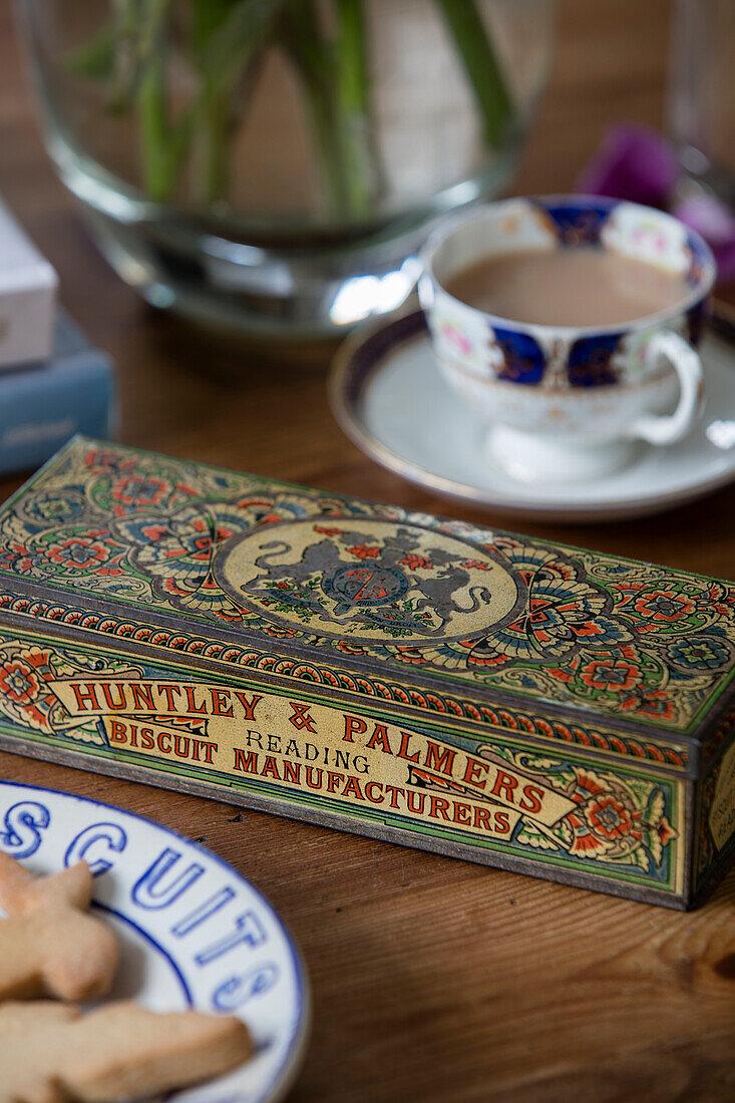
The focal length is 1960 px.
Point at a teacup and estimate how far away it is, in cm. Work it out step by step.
Pixel: (571, 365)
Edge pixels: (460, 216), (664, 444)
Apparent span = sqrt((664 - 460)^2 + (444 - 216)^2) = 306 px
True span: about 9.4 cm
Depth = focal length * true span / apparent span = 1960 * 9.4 / 306 = 60.2 cm
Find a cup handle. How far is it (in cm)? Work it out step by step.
Pixel: (686, 390)
Edge pixels: (666, 443), (681, 338)
Apparent span = sqrt((681 - 666)^2 + (443 - 338)^2) = 106 px
True span: about 3.3 cm
Depth = focal length * true span / apparent span = 1960 * 3.3 / 106 = 61.0 cm
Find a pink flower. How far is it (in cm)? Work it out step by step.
Pixel: (632, 166)
Edge pixels: (582, 172), (678, 162)
Apparent span = sqrt((678 - 582)^2 + (172 - 162)^2) = 97 px
True span: about 3.7 cm
Depth = focal length * true span / apparent span = 1960 * 3.7 / 97 = 74.8 cm
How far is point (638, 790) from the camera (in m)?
0.487
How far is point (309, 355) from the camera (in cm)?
70.0
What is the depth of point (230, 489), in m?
0.568
